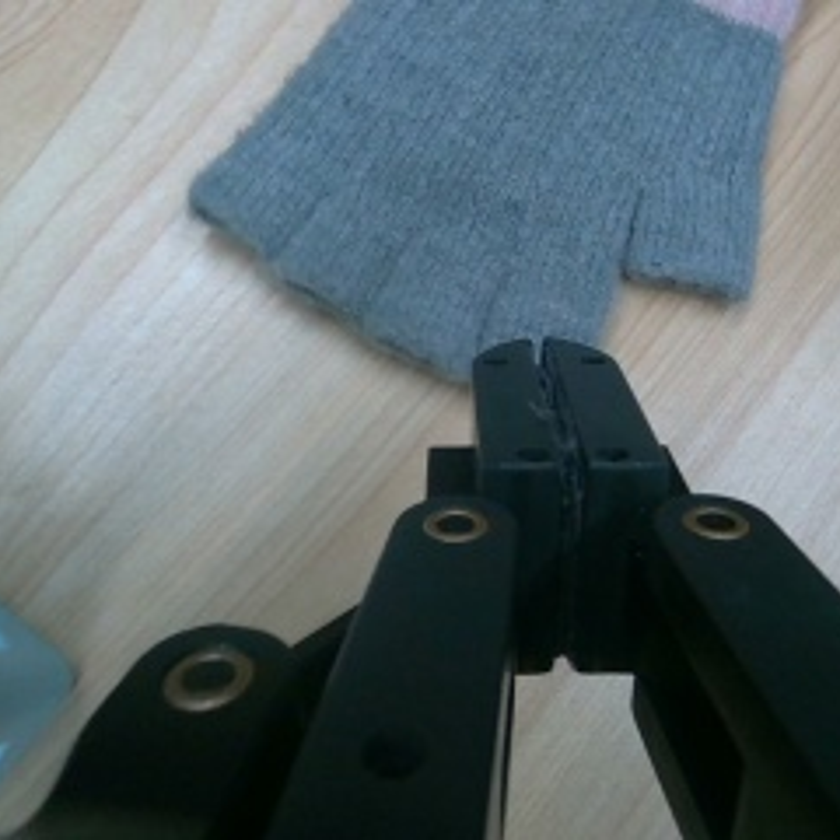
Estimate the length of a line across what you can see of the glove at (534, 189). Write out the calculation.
Real span ≈ 12.7 cm
Endpoints: (194, 189), (757, 189)
Apparent span = 757 - 194 = 563 px
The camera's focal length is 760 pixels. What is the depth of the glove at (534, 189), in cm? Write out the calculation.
Distance = focal length × real span / apparent span = 760 × 12.7 / 563 = 17.1 cm
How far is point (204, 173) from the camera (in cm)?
16.2
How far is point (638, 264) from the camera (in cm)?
17.0
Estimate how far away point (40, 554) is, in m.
0.146
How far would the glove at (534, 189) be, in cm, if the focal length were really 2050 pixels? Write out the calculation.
Distance = focal length × real span / apparent span = 2050 × 12.7 / 563 = 46.2 cm
